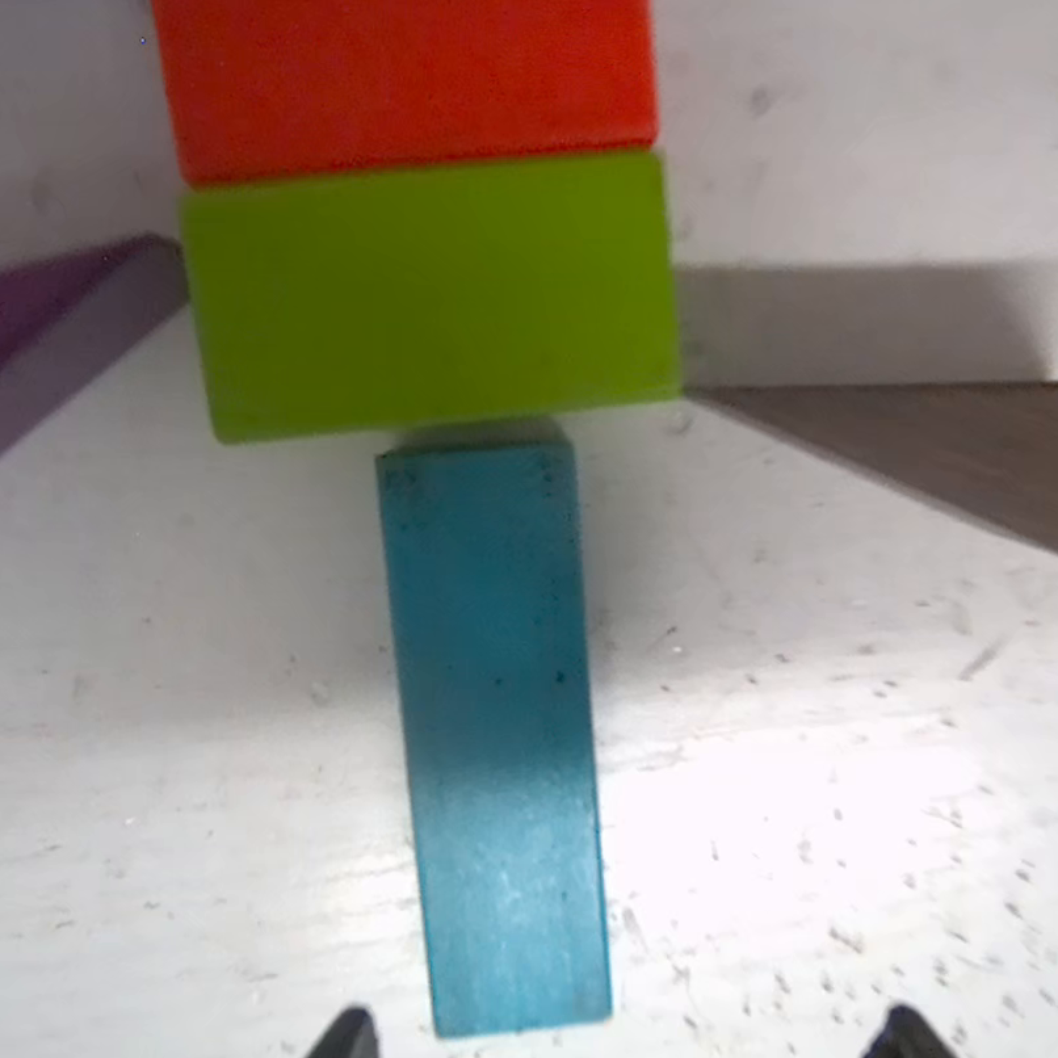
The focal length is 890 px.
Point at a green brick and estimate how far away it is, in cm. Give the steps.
Location: (445, 293)
Endpoints: (197, 318), (670, 272)
Span in the image = √((670 - 197)² + (318 - 272)²) = 475 px
True span ≈ 5.9 cm
Depth = focal length · true span / span in the image = 890 · 5.9 / 475 = 11.1 cm
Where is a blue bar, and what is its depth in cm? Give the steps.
Location: (481, 512)
Endpoints: (474, 450), (522, 1028)
Span in the image = √((522 - 474)² + (1028 - 450)²) = 580 px
True span ≈ 8.9 cm
Depth = focal length · true span / span in the image = 890 · 8.9 / 580 = 13.7 cm
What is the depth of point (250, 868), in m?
0.153
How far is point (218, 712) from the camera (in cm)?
14.9
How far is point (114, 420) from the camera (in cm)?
13.9
